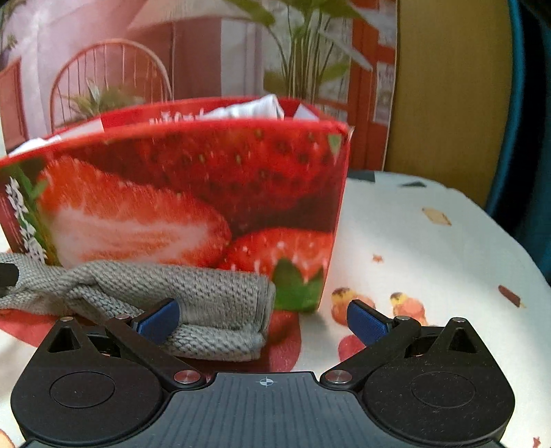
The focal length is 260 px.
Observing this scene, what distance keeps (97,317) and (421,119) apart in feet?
2.198

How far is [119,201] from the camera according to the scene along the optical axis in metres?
0.135

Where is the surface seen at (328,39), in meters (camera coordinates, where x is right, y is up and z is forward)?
(0.134, 0.435, 0.418)

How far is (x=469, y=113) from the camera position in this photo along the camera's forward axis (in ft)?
1.358

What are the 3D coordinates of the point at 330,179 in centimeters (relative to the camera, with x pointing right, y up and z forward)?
(3.2, 3.1, 12.5)

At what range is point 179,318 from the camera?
0.129 metres

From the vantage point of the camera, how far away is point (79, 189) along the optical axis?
0.427 ft

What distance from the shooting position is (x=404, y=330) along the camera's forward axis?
0.077m

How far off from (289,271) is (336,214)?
0.048 metres

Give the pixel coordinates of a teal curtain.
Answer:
(530,121)

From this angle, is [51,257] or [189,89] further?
[189,89]

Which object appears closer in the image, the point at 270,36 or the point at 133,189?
the point at 133,189

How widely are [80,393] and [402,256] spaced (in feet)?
0.910

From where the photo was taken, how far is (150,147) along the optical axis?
11.7cm

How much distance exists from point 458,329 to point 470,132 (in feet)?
2.093

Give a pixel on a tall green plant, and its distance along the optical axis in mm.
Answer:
(303, 45), 432 mm

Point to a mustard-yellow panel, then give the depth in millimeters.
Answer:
[448,86], 402 millimeters

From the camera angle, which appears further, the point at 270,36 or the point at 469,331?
the point at 270,36

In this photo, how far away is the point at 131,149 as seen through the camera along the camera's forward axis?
0.385 ft

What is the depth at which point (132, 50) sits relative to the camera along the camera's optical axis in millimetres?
420
